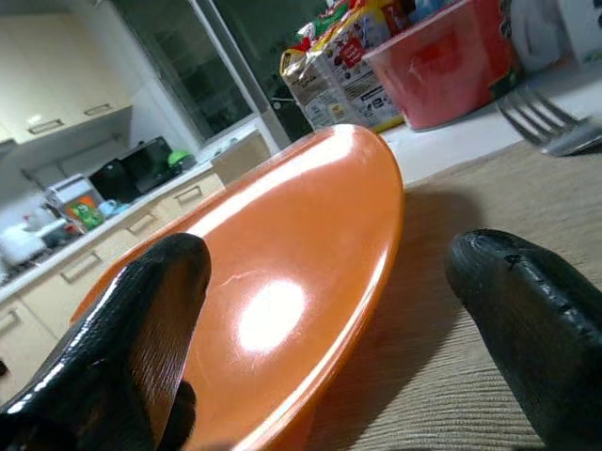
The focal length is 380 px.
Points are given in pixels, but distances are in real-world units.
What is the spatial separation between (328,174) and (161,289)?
17.8cm

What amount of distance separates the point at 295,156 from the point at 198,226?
0.099 m

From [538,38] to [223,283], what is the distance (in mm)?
288

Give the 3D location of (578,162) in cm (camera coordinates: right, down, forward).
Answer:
(11.9, -2.5, 16.1)

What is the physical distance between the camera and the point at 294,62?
472 mm

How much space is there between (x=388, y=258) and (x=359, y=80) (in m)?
0.318

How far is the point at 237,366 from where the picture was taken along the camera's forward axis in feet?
0.512

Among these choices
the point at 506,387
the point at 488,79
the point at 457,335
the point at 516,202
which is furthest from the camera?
the point at 488,79

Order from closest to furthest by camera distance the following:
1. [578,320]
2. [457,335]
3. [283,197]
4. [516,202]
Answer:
[578,320] < [457,335] < [516,202] < [283,197]

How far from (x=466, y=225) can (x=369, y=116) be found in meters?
0.299

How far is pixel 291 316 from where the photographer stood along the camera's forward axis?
163 millimetres

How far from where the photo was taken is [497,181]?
7.19 inches

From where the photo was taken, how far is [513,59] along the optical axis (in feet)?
0.987

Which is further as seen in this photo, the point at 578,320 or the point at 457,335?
the point at 457,335

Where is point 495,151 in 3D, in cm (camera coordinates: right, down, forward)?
(11.1, -3.9, 21.5)

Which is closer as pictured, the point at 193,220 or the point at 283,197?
the point at 283,197

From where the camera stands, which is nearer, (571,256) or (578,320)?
(578,320)

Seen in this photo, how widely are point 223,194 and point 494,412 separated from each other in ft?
0.886

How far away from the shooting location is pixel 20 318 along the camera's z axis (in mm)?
1461

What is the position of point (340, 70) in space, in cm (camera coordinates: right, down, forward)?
(4.4, -16.8, 42.2)

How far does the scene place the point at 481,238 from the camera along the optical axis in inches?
3.47

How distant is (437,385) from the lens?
0.101m

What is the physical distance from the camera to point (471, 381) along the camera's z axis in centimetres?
9.7
